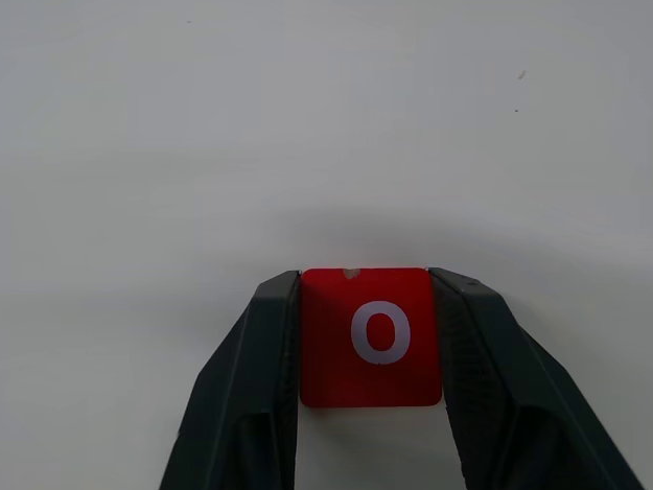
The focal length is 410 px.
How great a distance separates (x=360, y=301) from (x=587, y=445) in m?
0.048

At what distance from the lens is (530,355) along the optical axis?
2.55 inches

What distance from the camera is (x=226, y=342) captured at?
0.071 m

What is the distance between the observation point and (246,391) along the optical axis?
0.060 m

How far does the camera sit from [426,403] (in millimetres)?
89

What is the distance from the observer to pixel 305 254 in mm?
109

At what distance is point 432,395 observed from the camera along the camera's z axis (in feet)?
0.294

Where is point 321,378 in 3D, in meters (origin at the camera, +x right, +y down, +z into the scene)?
(-0.001, 0.029, 0.090)

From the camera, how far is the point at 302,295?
93 mm

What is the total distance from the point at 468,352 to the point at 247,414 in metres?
0.039

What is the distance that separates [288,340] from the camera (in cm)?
7.0

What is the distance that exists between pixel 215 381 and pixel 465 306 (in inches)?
1.75

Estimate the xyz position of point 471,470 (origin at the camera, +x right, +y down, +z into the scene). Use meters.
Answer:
(0.026, 0.040, 0.072)

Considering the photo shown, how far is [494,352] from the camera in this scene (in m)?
0.065

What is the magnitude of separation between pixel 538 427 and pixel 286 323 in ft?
0.136

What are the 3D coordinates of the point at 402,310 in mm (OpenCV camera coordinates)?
(17, 15, 92)

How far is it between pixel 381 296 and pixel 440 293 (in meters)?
0.013
